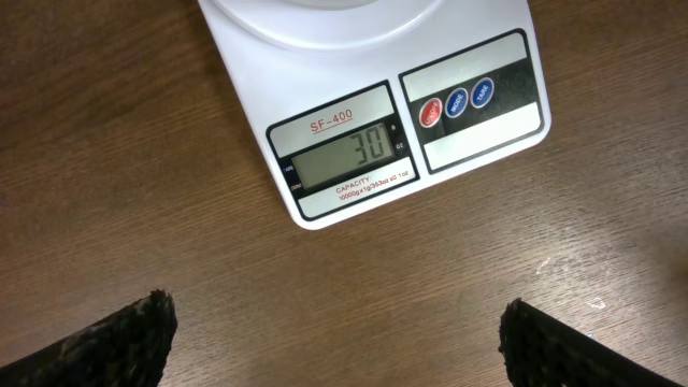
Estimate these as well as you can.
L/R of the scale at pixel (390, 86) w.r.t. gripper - right
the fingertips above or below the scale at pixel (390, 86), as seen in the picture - below
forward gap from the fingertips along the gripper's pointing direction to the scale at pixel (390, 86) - 114 mm
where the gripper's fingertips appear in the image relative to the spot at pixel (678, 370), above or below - above
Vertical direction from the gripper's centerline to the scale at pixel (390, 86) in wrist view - up
